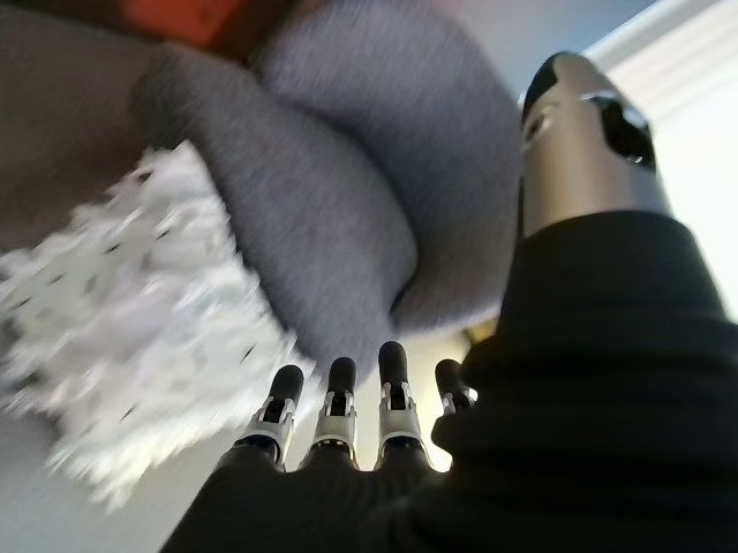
### Checking: how far is the point at <375, 346> from my camera right now?
(A) 0.312 m (B) 1.302 m (C) 0.638 m (D) 0.153 m
C

### From this vantage point, how far off is the point at <243, 82>?
(A) 0.661 m (B) 0.997 m (C) 1.505 m
A

### Could you estimate how far the point at <426, 245> is from the camera?
(A) 3.375 m (B) 0.987 m (C) 1.825 m
B

### Give an estimate of the distance between the point at <405, 250> and the point at <221, 318>.
(A) 0.544 m (B) 0.998 m (C) 1.832 m (D) 3.361 m
A

### Can you tell how far the point at <427, 23> is from the camera?
(A) 1.392 m (B) 0.801 m
B

